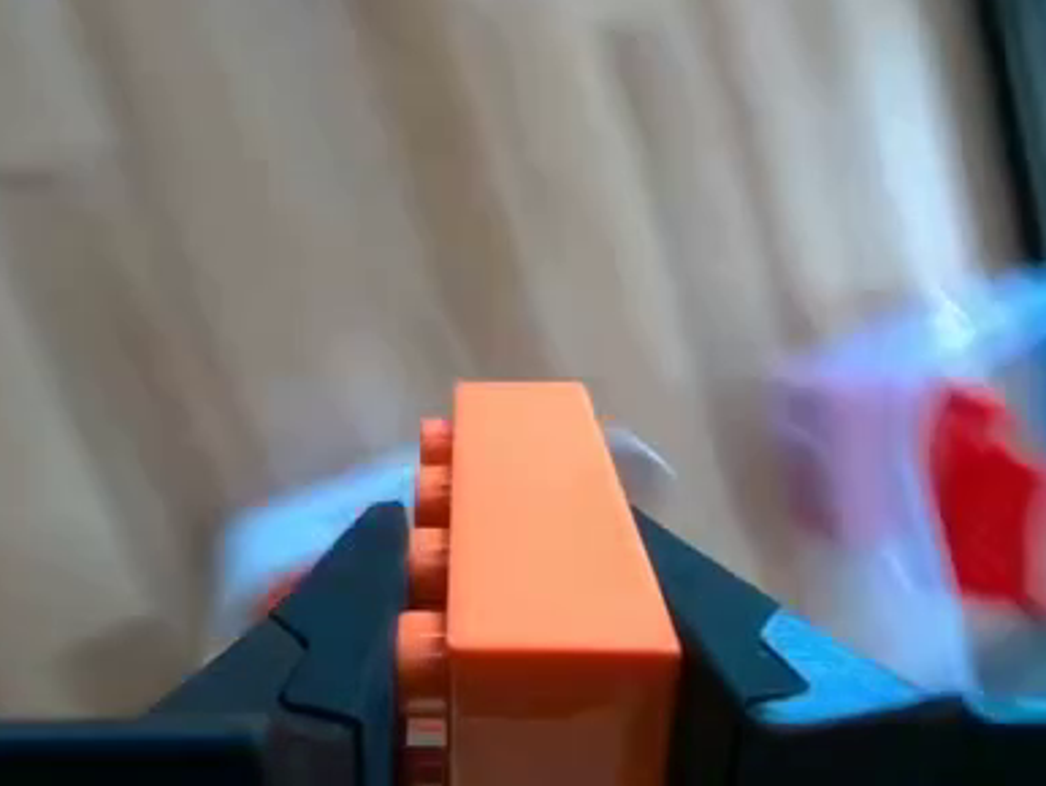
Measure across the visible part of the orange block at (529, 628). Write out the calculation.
Real size ~ 1.9 cm
Edges: (445, 628), (670, 628)
Size in pixels = 670 - 445 = 225 px
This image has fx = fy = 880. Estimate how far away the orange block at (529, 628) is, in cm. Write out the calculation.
Distance from the camera = focal length * real size / size in pixels = 880 * 1.9 / 225 = 7.4 cm
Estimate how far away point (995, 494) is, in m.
0.362
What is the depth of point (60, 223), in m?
0.273
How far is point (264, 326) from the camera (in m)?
0.299
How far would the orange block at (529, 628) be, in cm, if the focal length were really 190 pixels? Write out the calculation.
Distance from the camera = focal length * real size / size in pixels = 190 * 1.9 / 225 = 1.6 cm
